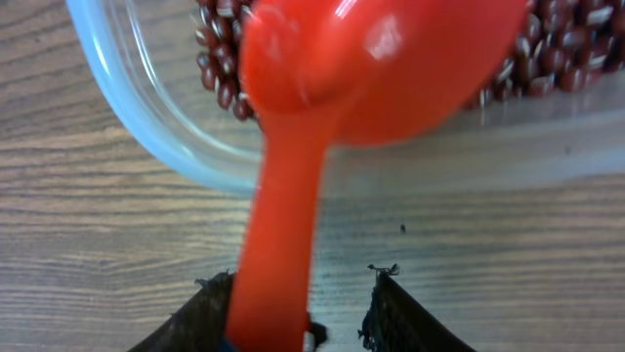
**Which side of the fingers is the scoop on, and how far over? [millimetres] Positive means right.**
15

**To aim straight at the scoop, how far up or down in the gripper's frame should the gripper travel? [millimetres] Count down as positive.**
-61

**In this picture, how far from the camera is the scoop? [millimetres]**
94

